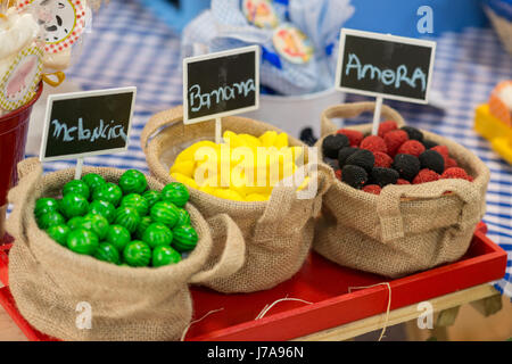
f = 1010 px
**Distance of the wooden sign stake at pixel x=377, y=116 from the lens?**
About 82.8 cm.

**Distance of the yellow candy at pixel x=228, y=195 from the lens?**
About 73.2 cm.

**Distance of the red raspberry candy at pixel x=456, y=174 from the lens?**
About 77.5 cm.

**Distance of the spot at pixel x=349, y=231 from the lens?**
About 77.8 cm.

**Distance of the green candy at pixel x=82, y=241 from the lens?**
About 63.8 cm.

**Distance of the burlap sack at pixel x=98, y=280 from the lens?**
About 63.5 cm.

